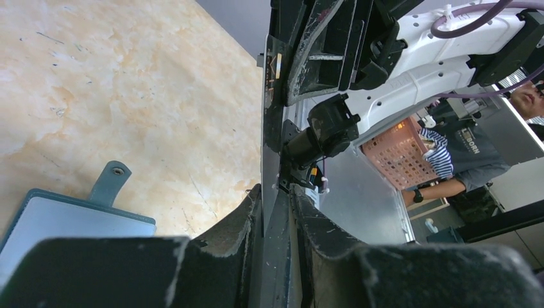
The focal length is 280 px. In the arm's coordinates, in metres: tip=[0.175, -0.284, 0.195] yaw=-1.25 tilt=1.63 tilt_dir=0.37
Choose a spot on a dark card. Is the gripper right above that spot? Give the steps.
Dark card: pixel (270, 96)
Where the gripper would land: (141, 285)
Offset right in the picture ≈ -0.029 m, after correcting for the viewing angle (in raw pixels, the point is right of the landing spot)
Offset up in the picture ≈ 0.027 m
Picture right, in the arm's axes = (cos(yaw), sin(yaw)) = (cos(-1.25), sin(-1.25)) = (0.315, -0.949)
Picture up, in the arm's axes = (-sin(yaw), cos(yaw)) = (0.949, 0.315)
Move = offset right * picture right + offset up * picture up = -0.029 * (0.315, -0.949) + 0.027 * (0.949, 0.315) = (0.016, 0.036) m
Target = tip + move = (0.175, -0.284) + (0.016, 0.036) = (0.191, -0.248) m
Distance to move = sqrt(0.016^2 + 0.036^2) = 0.039 m
Lined up (within 0.02 m)? 0.039 >= 0.02, so no
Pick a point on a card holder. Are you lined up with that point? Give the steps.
Card holder: pixel (70, 222)
Where the gripper would land: (141, 285)
Offset right in the picture ≈ -0.076 m
Offset up in the picture ≈ 0.022 m
Picture right, in the arm's axes = (cos(yaw), sin(yaw)) = (cos(-1.25), sin(-1.25)) = (0.315, -0.949)
Picture up, in the arm's axes = (-sin(yaw), cos(yaw)) = (0.949, 0.315)
Move = offset right * picture right + offset up * picture up = -0.076 * (0.315, -0.949) + 0.022 * (0.949, 0.315) = (-0.003, 0.079) m
Target = tip + move = (0.175, -0.284) + (-0.003, 0.079) = (0.172, -0.205) m
Distance to move = sqrt((-0.003)^2 + 0.079^2) = 0.079 m
Lined up (within 0.02 m)? 0.079 >= 0.02, so no
